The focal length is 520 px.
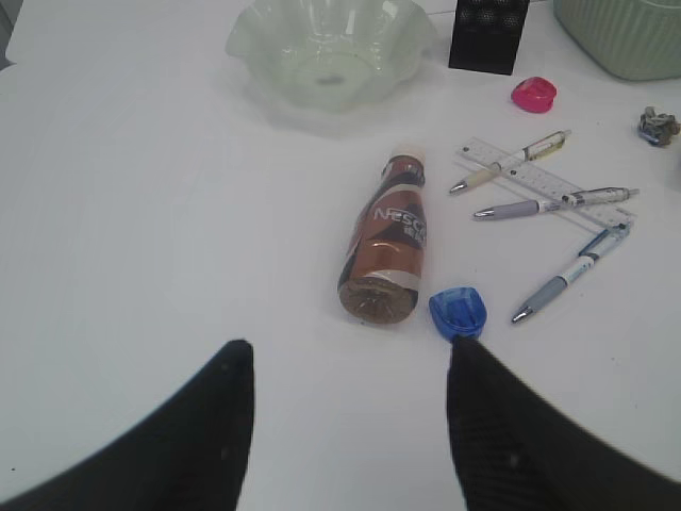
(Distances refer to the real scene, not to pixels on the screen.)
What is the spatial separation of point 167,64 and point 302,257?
0.330 metres

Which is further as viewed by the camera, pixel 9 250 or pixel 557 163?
pixel 557 163

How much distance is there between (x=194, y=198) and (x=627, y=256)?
37.6 cm

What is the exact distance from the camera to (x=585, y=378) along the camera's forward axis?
1.204 ft

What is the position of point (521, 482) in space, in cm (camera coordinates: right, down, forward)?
(2.6, 3.5, 7.6)

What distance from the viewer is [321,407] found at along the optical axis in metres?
0.358

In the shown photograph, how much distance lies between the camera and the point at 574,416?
1.152 ft

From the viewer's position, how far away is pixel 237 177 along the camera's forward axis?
49.9cm

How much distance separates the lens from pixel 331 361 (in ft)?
1.242

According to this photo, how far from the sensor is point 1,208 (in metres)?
0.482

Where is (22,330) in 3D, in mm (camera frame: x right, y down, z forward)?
(-242, 70, 402)

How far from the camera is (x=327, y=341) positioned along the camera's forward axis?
389mm

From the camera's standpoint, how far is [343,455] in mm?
339

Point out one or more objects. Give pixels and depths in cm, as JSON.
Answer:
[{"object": "coffee", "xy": [385, 240], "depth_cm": 37.4}]

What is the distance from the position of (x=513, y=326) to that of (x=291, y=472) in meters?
0.190

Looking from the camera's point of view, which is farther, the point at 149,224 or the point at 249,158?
the point at 249,158

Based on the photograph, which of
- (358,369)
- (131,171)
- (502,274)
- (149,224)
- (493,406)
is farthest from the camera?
(131,171)

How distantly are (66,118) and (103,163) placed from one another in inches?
3.54
